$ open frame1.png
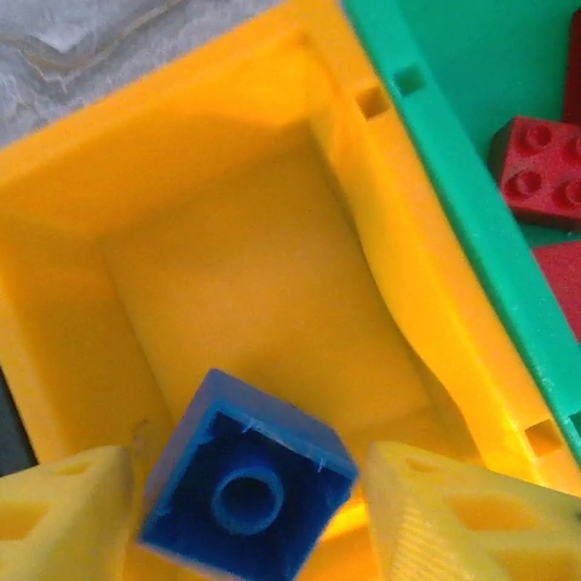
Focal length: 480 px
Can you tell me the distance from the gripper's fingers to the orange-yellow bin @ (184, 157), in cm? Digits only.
10.5
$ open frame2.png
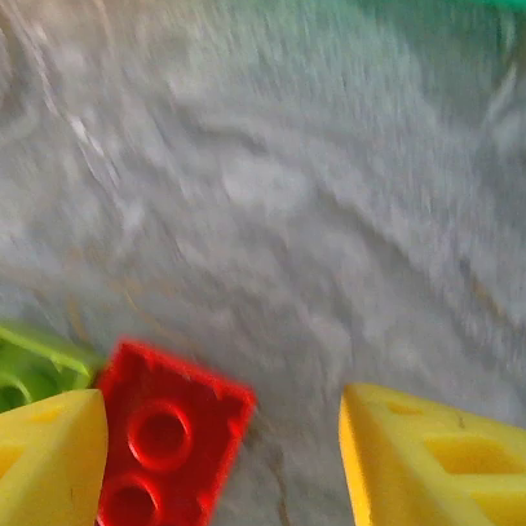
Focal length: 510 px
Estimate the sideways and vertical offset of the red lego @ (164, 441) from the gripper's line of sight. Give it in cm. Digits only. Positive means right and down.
[-1.3, 1.8]
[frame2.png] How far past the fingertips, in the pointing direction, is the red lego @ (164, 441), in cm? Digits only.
0.9
